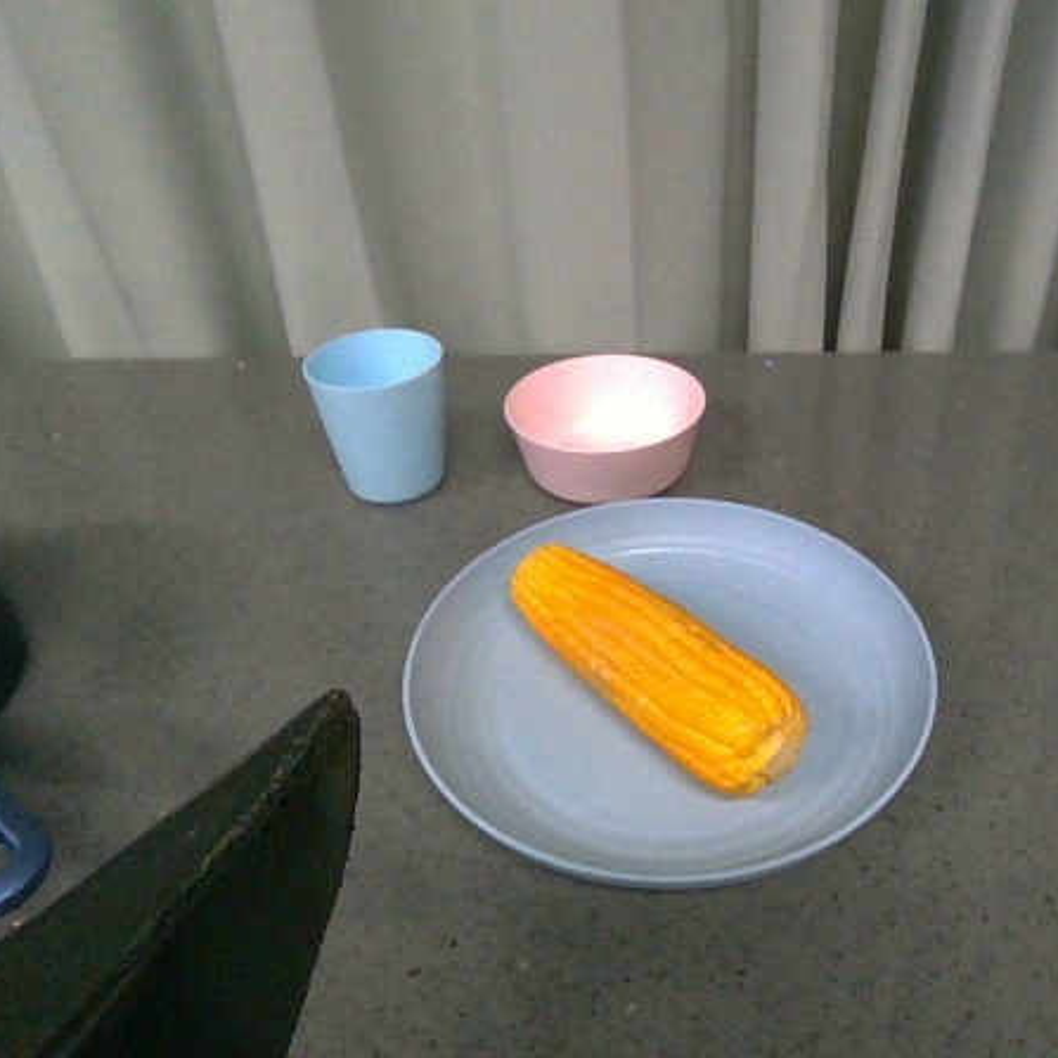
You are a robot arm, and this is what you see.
Q: Give me the longest visible dimension of the cup. A rough figure will do.
A: roughly 4 inches
Q: Say the depth of the cup. A rough figure will do.
A: roughly 20 inches
Q: which is deeper the plate or the bowl
A: the bowl
